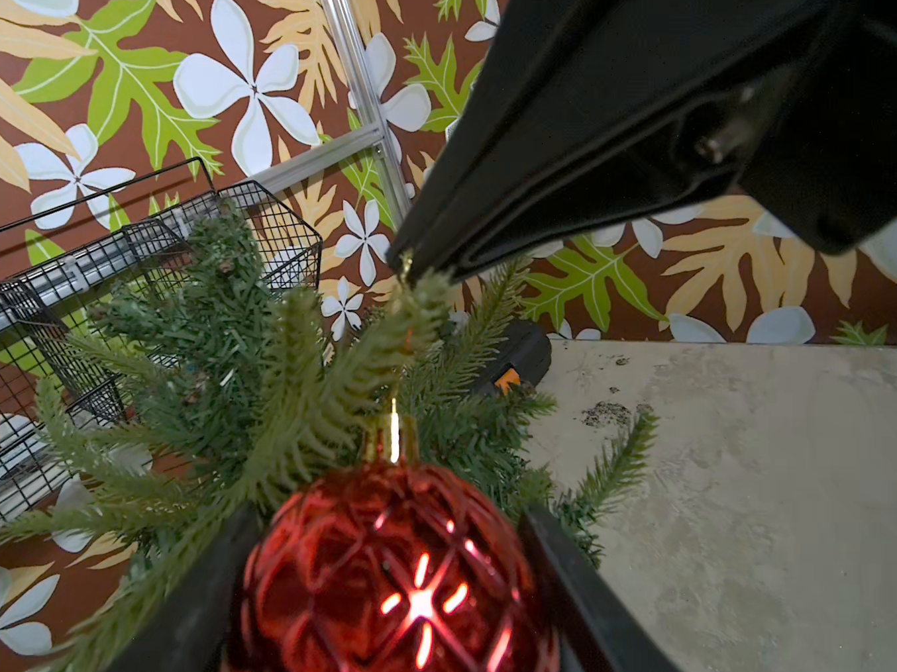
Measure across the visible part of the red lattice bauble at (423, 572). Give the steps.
Real size ≈ 4.5 cm
Edge pixels: (244, 572), (532, 572)
Apparent size = 532 − 244 = 288 px
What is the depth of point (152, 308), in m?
0.159
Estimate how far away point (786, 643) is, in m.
0.321
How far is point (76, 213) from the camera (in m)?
0.441
